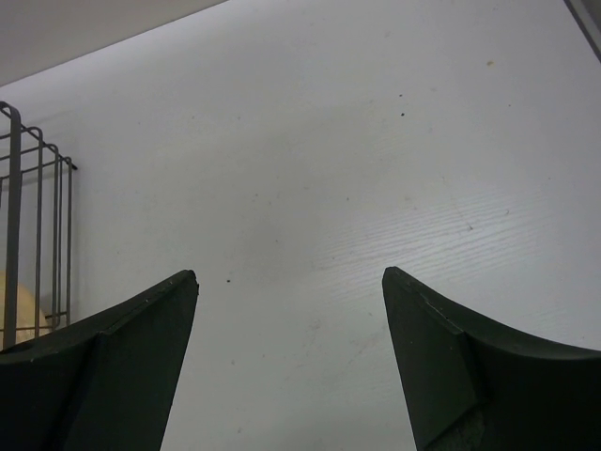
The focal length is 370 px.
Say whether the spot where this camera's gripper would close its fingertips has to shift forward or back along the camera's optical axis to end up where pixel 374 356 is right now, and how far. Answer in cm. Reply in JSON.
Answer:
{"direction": "forward", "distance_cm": 19.4}

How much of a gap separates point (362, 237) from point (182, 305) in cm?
26.2

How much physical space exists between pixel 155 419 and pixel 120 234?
0.369 metres

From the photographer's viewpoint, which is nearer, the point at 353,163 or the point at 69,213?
the point at 353,163

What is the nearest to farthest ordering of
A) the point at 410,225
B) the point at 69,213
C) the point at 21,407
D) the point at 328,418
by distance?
the point at 21,407 < the point at 328,418 < the point at 410,225 < the point at 69,213

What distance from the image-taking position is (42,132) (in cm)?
49.4

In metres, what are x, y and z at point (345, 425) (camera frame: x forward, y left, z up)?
(0.333, -0.039, -0.178)

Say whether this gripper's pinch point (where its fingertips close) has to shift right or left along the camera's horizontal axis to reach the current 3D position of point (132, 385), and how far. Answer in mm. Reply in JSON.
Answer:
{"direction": "left", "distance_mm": 38}

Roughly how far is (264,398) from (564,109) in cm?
41.0

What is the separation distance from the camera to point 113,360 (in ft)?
0.275

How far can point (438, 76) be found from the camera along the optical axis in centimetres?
40.1

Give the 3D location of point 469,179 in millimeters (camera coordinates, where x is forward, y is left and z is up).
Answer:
(366, -165, 48)

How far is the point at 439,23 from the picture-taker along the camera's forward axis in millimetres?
418

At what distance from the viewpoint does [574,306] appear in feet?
1.048

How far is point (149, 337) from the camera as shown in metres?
0.103

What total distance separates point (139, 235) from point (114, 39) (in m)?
0.283

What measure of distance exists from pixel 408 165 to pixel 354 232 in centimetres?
8.9

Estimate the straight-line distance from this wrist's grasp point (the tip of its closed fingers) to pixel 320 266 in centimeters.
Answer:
22.6

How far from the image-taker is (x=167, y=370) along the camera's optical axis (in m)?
0.116

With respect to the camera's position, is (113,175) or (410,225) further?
(113,175)

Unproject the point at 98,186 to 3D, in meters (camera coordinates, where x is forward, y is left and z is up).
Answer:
(0.454, 0.252, 0.051)

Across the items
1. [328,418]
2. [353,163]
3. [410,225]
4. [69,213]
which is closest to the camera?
[328,418]

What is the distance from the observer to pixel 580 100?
36.5 cm

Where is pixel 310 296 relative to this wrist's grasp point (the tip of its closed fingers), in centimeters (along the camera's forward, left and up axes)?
(21.9, -1.3, -4.8)

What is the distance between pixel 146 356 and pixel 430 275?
0.299 m

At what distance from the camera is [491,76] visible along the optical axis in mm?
389

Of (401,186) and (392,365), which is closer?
(392,365)
